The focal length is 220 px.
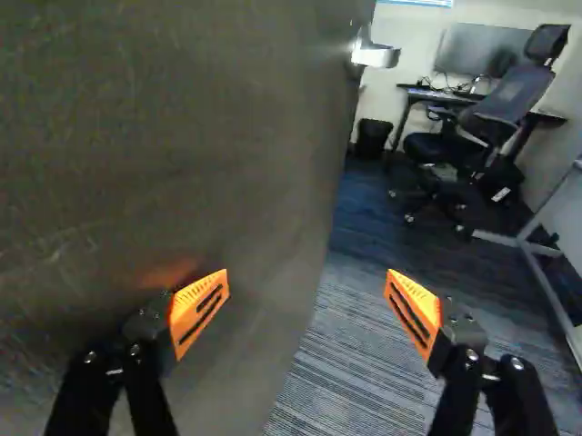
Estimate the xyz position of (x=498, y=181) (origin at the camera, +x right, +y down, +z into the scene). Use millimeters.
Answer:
(1888, -435, 2007)

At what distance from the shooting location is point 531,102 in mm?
1195

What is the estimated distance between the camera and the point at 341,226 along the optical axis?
5.216 ft

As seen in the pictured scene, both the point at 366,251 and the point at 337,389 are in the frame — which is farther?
the point at 366,251

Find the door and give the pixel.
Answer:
(183, 145)

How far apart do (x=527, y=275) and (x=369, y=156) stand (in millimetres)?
1833

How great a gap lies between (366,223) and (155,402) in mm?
1657

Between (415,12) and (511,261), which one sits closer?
(511,261)

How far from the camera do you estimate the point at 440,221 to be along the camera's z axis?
1.723 metres

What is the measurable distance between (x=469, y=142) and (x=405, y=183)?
0.726 metres

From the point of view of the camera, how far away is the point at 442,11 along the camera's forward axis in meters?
1.851

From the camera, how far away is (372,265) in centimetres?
131.8

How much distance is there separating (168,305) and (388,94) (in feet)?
9.489

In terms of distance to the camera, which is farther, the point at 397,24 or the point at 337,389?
the point at 397,24

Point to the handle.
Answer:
(376, 54)

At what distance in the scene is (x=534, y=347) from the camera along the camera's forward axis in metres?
0.979

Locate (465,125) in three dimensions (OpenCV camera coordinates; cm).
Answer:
(118.9, -72.6, 152.4)

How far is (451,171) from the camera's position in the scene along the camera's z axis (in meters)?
1.505

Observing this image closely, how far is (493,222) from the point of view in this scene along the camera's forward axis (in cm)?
174.9
